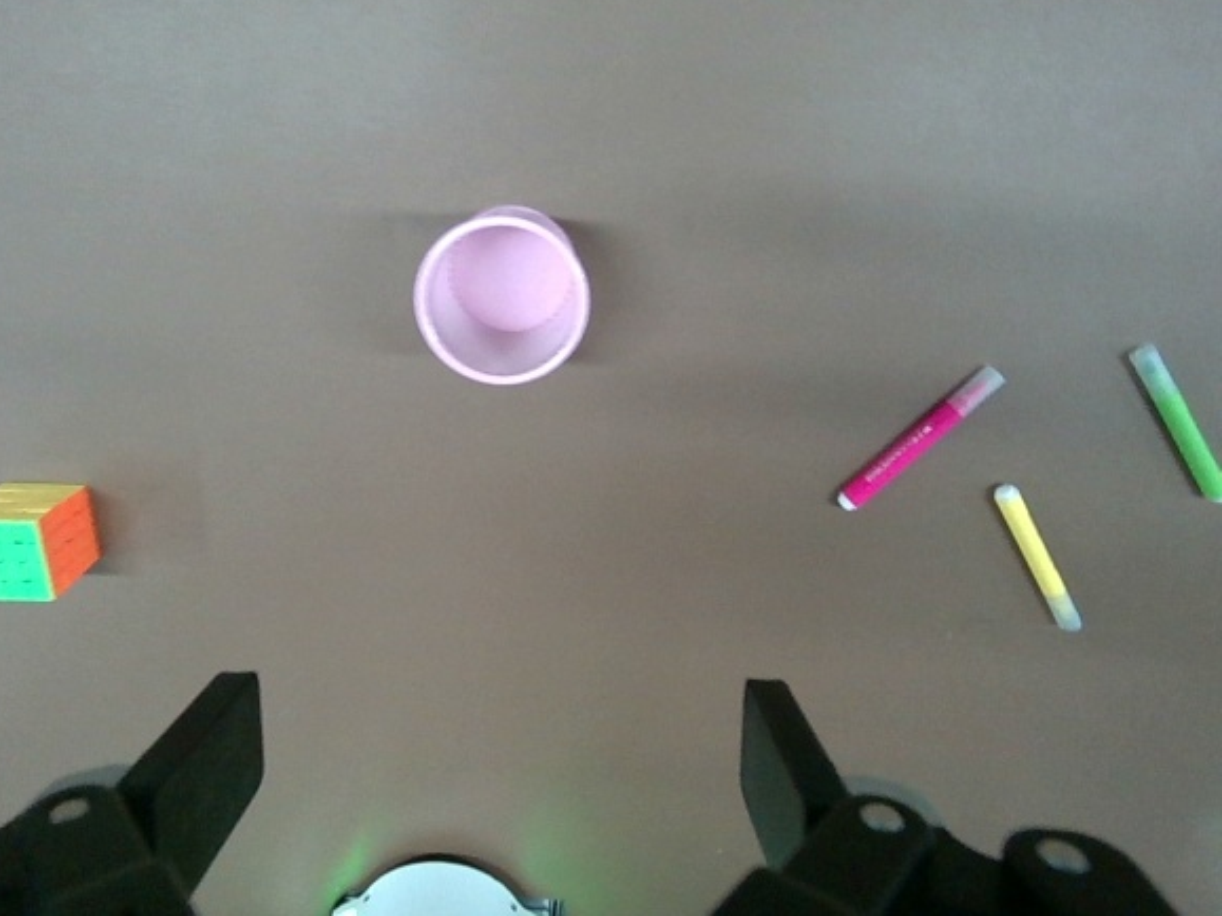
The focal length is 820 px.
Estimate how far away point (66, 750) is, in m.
0.66
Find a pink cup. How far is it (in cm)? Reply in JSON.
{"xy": [501, 283], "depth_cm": 52.3}
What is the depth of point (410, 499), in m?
0.58
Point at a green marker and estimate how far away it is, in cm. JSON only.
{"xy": [1144, 357], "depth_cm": 53.3}
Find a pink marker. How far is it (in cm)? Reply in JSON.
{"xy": [942, 418], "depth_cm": 55.0}
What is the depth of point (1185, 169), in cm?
49.9
